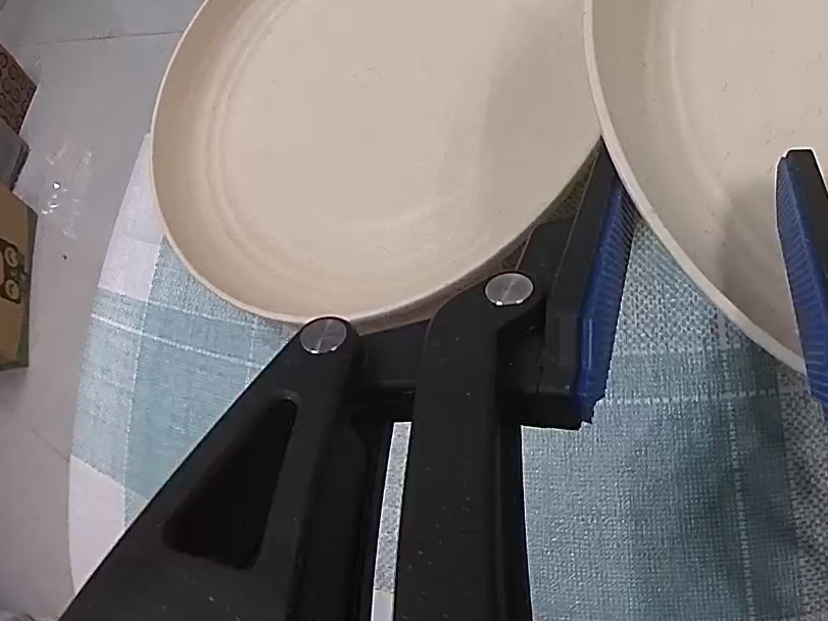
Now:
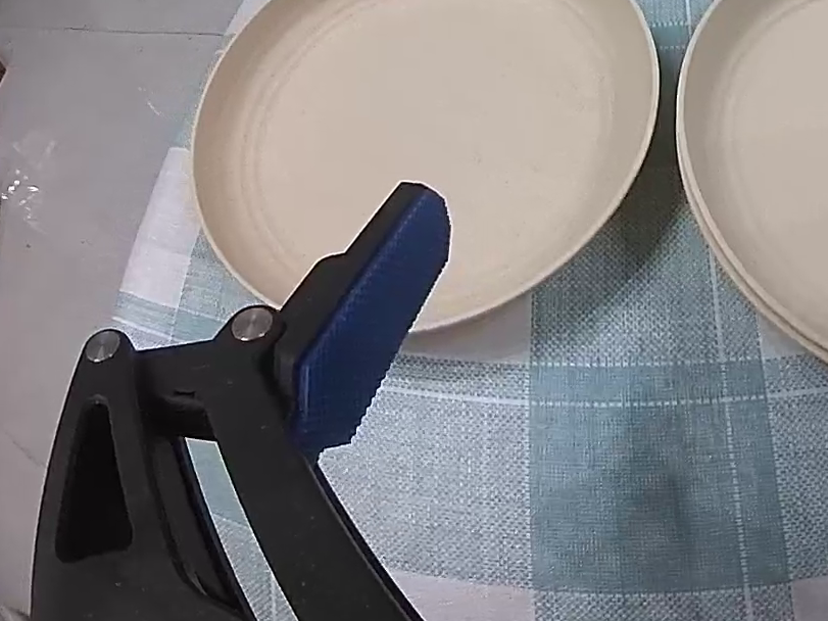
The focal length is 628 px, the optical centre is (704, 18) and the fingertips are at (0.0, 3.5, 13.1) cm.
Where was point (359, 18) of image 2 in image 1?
out of view
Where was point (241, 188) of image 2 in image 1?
[204, 169]
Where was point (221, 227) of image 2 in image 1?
[179, 213]
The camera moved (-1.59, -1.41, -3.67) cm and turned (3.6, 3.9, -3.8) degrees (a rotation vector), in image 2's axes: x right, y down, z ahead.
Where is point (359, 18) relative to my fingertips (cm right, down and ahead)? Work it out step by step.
Same point in image 1: out of view, so can't triangulate
Depth by eye ≈ 26.4 cm
Right of the camera ≈ -16.3 cm
Down from the camera ≈ 0.0 cm
Offset = (right, down, depth) − fingertips = (-16.3, 0.0, 26.4) − (0.0, 3.5, 13.1) = (-16.3, -3.5, 13.3) cm
If I closed now, would that point be between the fingertips? no
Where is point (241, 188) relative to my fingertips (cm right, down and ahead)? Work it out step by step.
Same point in image 1: (204, 169)
Lens distortion: too large to triangulate
Depth by eye ≈ 19.5 cm
Right of the camera ≈ -18.7 cm
Down from the camera ≈ 6.9 cm
Offset = (right, down, depth) − fingertips = (-18.7, 6.9, 19.5) − (0.0, 3.5, 13.1) = (-18.7, 3.4, 6.4) cm
If I closed now, would that point be between the fingertips? no
